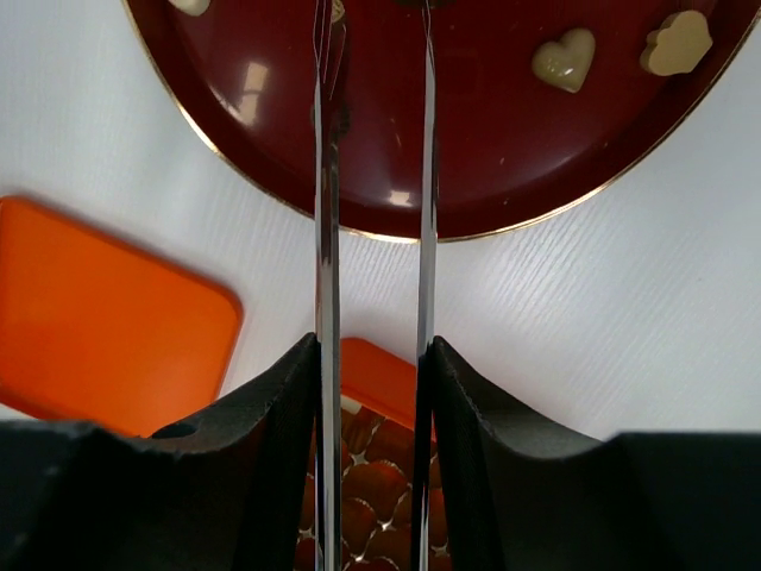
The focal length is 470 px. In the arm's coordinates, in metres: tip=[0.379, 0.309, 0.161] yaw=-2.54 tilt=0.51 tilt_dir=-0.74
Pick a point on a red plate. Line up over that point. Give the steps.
Red plate: pixel (527, 148)
Where the gripper would land: (405, 240)
Error right in the image ≈ 0.064 m
Error up in the image ≈ 0.049 m
Image right, in the arm's axes = (cos(yaw), sin(yaw)) = (cos(-2.54), sin(-2.54)) = (-0.824, -0.566)
Image up, in the arm's axes = (-sin(yaw), cos(yaw)) = (0.566, -0.824)
Move = error right × image right + error up × image up = 0.064 × (-0.824, -0.566) + 0.049 × (0.566, -0.824) = (-0.025, -0.077) m
Goal = tip + move = (0.379, 0.309) + (-0.025, -0.077) = (0.354, 0.232) m
Length of the move = √((-0.025)² + (-0.077)²) = 0.081 m
Lined up to begin with (within 0.02 m)? 0.081 ≥ 0.02, so no
